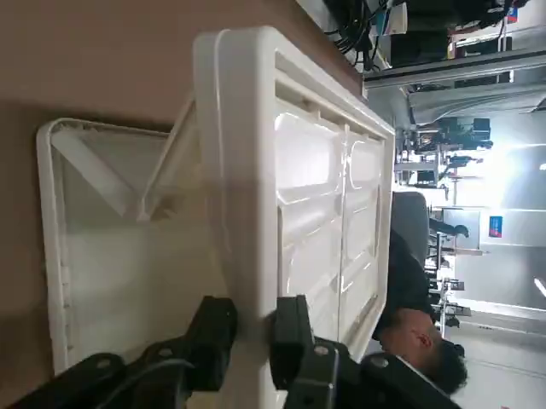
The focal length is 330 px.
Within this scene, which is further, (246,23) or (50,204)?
(246,23)

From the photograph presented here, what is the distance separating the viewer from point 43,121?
0.234m

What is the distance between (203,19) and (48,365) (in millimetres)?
368

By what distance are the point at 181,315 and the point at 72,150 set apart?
0.606 feet

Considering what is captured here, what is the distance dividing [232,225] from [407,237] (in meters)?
1.710

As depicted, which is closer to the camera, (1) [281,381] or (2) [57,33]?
(1) [281,381]

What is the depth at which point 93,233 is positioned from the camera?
0.264 metres

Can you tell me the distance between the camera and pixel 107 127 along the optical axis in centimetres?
27.4

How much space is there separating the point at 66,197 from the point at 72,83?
0.087 metres

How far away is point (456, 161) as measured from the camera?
630.4 cm

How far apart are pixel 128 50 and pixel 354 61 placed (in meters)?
0.742

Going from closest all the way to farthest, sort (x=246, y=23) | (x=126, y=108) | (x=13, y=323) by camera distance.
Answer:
(x=13, y=323) → (x=126, y=108) → (x=246, y=23)

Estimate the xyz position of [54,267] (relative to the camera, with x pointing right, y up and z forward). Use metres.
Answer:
(-0.161, -0.044, 0.238)

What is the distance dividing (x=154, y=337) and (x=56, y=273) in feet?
0.383

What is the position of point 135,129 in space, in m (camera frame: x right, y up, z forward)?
(-0.128, 0.072, 0.299)

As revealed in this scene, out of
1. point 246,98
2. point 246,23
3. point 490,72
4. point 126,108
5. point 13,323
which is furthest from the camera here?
point 490,72

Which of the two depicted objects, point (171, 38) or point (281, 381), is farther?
point (171, 38)

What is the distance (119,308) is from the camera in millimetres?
285

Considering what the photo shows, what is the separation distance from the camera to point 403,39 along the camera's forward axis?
4.952m

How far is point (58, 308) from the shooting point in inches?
9.47

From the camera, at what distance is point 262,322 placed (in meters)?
0.130

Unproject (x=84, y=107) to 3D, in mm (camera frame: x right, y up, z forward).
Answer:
(-152, 79, 259)

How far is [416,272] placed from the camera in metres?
1.253
